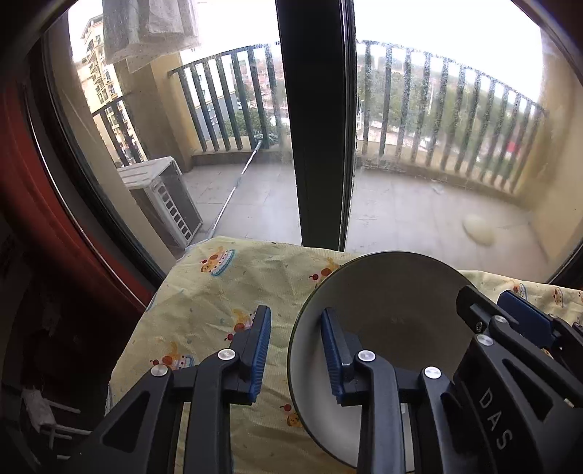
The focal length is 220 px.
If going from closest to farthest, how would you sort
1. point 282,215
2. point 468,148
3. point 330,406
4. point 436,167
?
point 330,406 → point 468,148 → point 436,167 → point 282,215

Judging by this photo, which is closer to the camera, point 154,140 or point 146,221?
point 146,221

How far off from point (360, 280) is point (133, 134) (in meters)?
2.418

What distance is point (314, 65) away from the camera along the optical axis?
0.178 m

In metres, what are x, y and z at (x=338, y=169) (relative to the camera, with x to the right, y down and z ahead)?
(0.061, -0.117, 0.288)

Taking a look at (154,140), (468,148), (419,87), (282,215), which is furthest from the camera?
(154,140)

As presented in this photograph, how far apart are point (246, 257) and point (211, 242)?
0.190 feet

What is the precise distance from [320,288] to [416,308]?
0.068m

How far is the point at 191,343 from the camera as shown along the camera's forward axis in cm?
16.9

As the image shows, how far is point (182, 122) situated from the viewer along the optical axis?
1.643m

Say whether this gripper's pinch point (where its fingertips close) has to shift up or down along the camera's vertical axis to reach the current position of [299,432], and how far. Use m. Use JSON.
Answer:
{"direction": "down", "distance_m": 0.093}

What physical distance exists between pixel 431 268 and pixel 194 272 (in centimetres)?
20.9

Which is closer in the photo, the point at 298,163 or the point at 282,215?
the point at 298,163

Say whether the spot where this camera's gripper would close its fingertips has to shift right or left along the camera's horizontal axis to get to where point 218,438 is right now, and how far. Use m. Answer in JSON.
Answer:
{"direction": "left", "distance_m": 0.019}

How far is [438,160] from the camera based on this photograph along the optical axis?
0.959ft

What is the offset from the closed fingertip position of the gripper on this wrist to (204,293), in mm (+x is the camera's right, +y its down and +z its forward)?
(-83, 1, 65)

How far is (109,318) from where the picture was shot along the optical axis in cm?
55.4

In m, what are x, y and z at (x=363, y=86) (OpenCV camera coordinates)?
(0.098, -0.236, 0.238)

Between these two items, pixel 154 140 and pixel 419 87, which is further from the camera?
pixel 154 140

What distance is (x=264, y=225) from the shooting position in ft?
4.393

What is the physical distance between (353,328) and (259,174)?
1730mm

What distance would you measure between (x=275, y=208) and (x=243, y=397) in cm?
140.9

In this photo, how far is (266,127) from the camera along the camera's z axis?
1625 millimetres

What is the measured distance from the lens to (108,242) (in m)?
0.684

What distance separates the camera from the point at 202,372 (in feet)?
0.214

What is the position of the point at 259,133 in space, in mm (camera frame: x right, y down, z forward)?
(-296, -1040, 1709)

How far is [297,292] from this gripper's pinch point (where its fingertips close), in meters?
0.066
